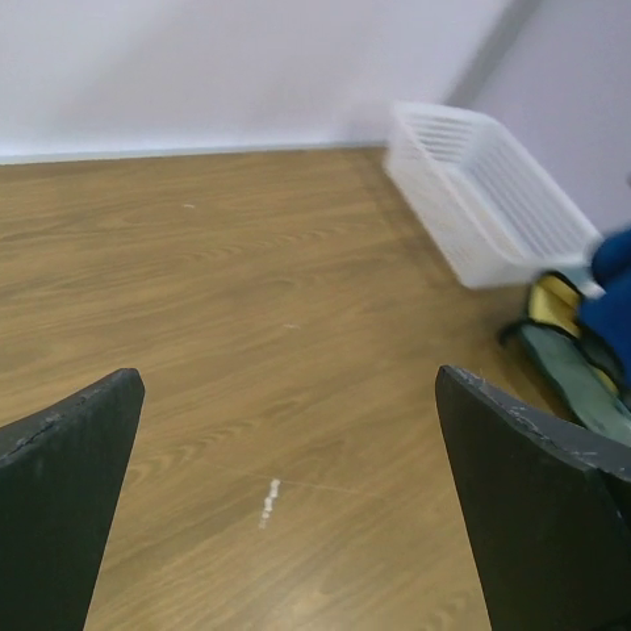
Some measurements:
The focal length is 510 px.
The gripper's remaining advance to be level with the small white scrap located at (275, 485) is 10 centimeters.
The side of the gripper that the small white scrap located at (275, 485) is on is the left.
